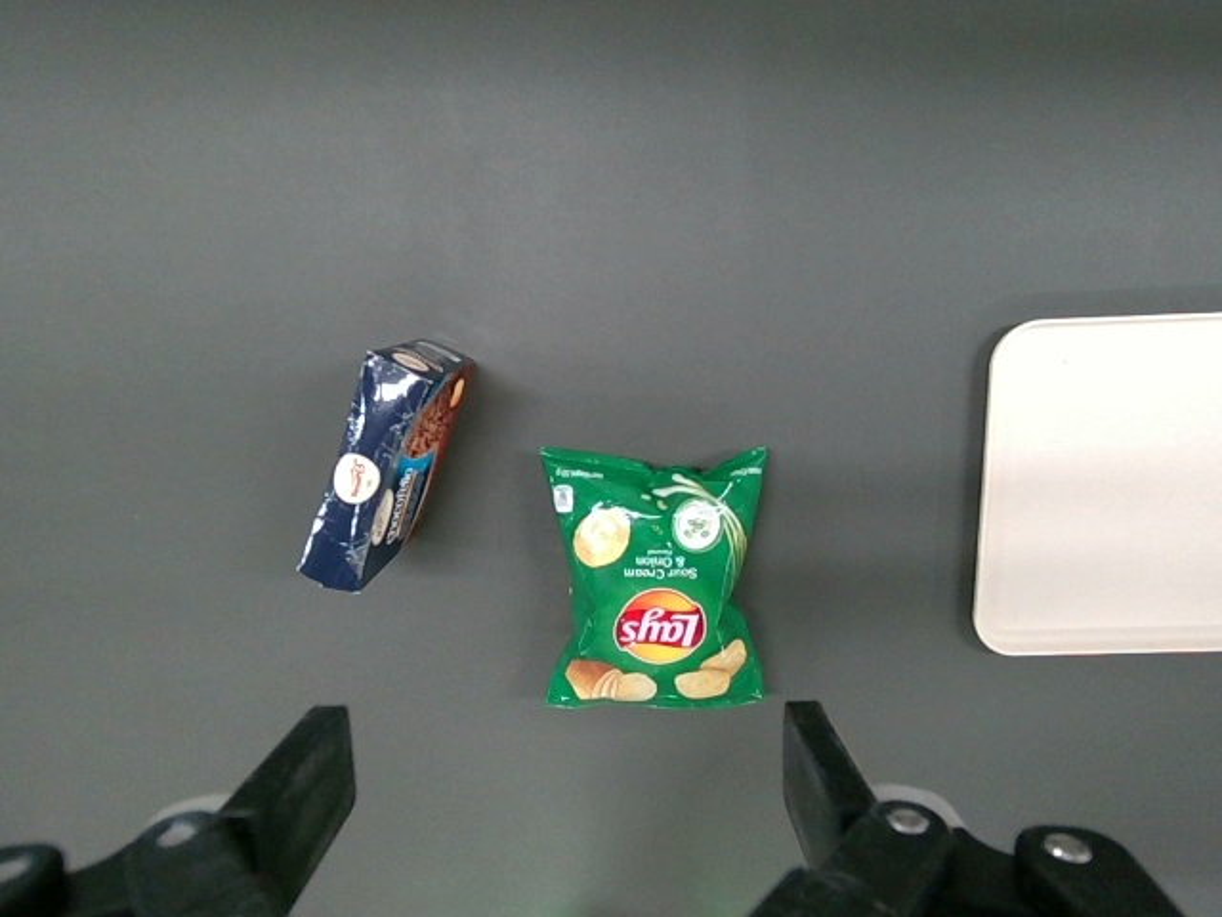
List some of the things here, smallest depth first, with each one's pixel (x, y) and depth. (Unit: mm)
dark blue snack box: [407, 398], 451 mm
green chip bag: [655, 556], 515 mm
white rectangular tray: [1100, 522], 565 mm

